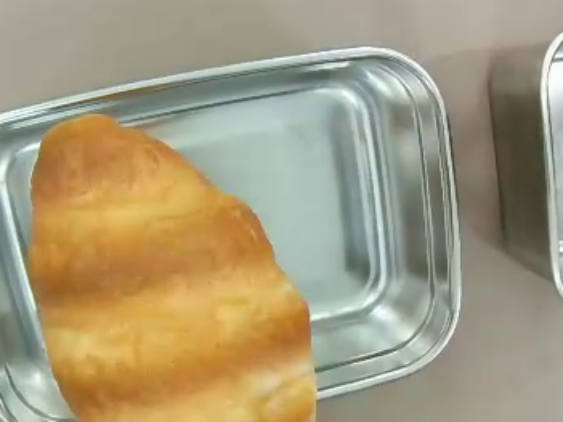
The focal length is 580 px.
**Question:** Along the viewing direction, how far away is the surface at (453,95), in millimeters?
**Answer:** 270

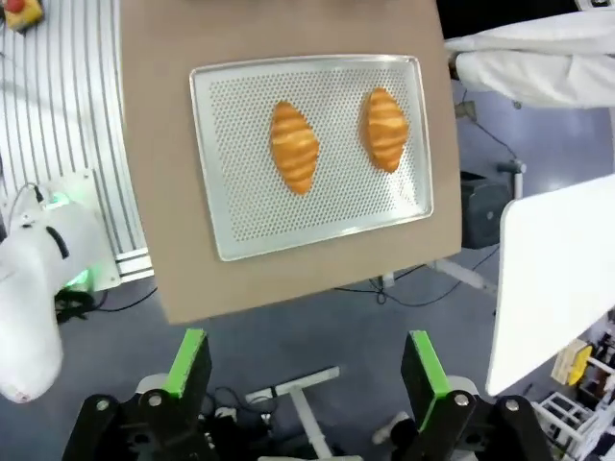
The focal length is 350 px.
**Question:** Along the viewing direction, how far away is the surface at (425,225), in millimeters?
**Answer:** 659

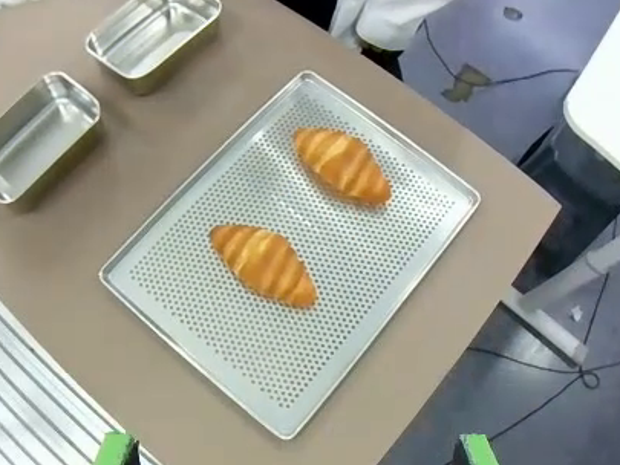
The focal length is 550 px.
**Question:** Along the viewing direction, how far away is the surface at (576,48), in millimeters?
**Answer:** 2042

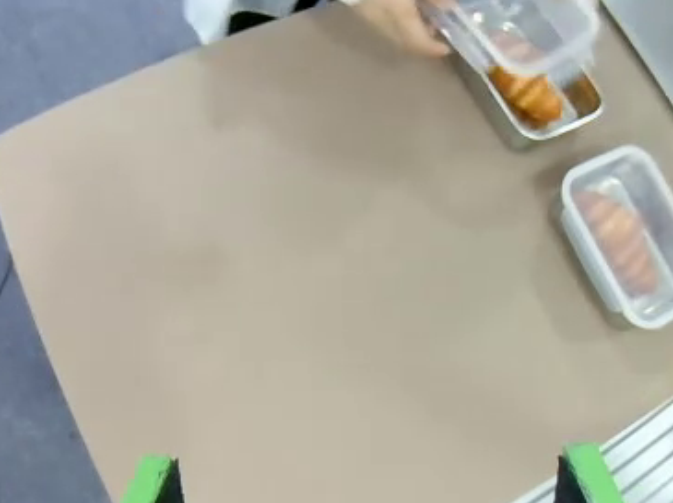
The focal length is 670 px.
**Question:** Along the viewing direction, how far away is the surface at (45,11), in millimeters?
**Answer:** 1735

